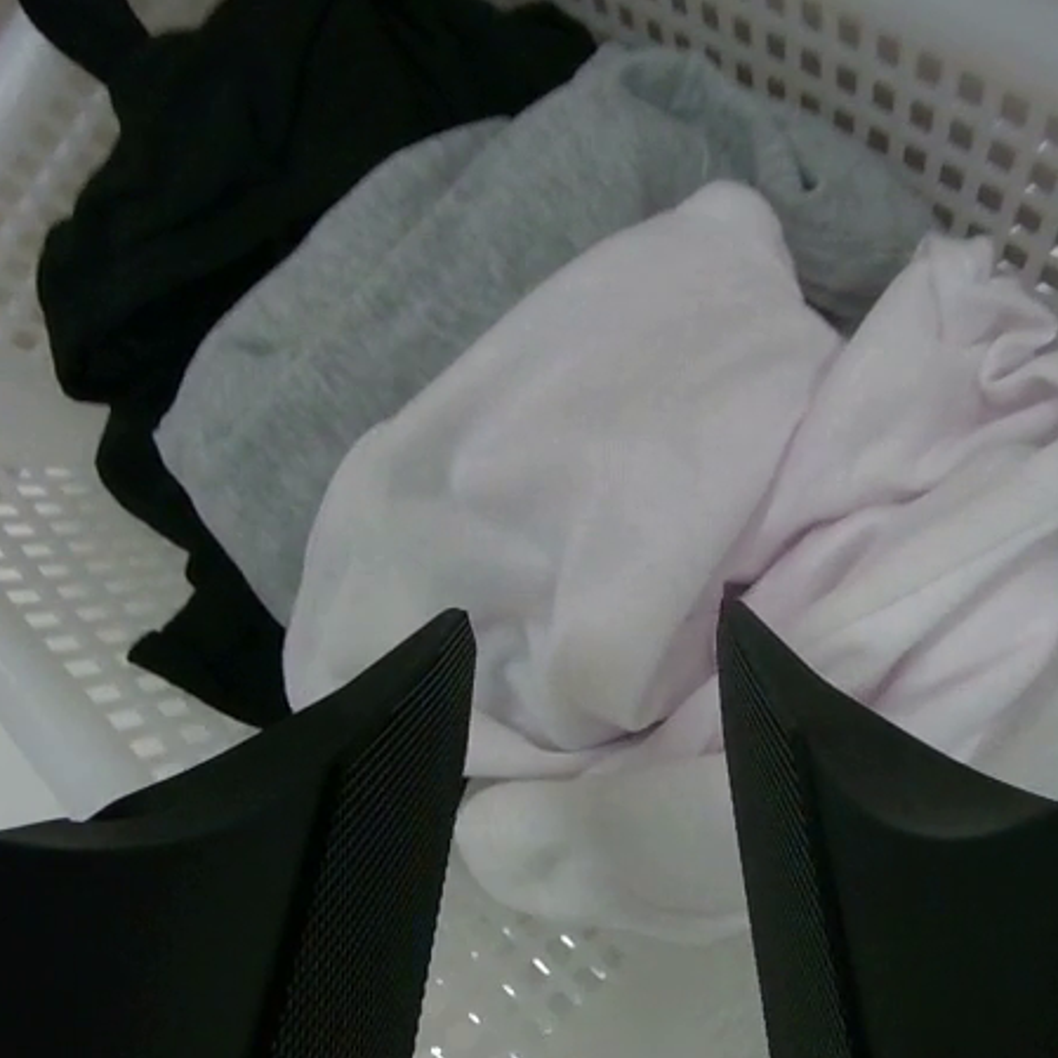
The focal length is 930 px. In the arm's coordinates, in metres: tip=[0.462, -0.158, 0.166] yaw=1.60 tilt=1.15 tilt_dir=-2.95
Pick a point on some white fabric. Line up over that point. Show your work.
White fabric: at (658, 434)
Spot straight below the gripper: (660, 648)
Gap right in the image ≈ 0.003 m
Gap up in the image ≈ 0.041 m
Image right, in the arm's axes = (cos(yaw), sin(yaw)) = (cos(1.60), sin(1.60)) = (-0.029, 1.000)
Image up, in the arm's axes = (-sin(yaw), cos(yaw)) = (-1.000, -0.029)
Move = gap right × image right + gap up × image up = 0.003 × (-0.029, 1.000) + 0.041 × (-1.000, -0.029) = (-0.041, 0.002) m
Goal = tip + move = (0.462, -0.158) + (-0.041, 0.002) = (0.421, -0.156) m
Distance to move = √((-0.041)² + 0.002²) = 0.041 m
Already lined up (within 0.02 m)? 0.041 ≥ 0.02, so no
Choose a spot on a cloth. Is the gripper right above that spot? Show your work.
Cloth: at (481, 210)
Spot straight below the gripper: (660, 648)
Gap right in the image ≈ -0.045 m
Gap up in the image ≈ 0.110 m
Image right, in the arm's axes = (cos(yaw), sin(yaw)) = (cos(1.60), sin(1.60)) = (-0.029, 1.000)
Image up, in the arm's axes = (-sin(yaw), cos(yaw)) = (-1.000, -0.029)
Move = gap right × image right + gap up × image up = -0.045 × (-0.029, 1.000) + 0.110 × (-1.000, -0.029) = (-0.109, -0.048) m
Goal = tip + move = (0.462, -0.158) + (-0.109, -0.048) = (0.353, -0.206) m
Distance to move = √((-0.109)² + (-0.048)²) = 0.119 m
Lined up (within 0.02 m)? 0.119 ≥ 0.02, so no
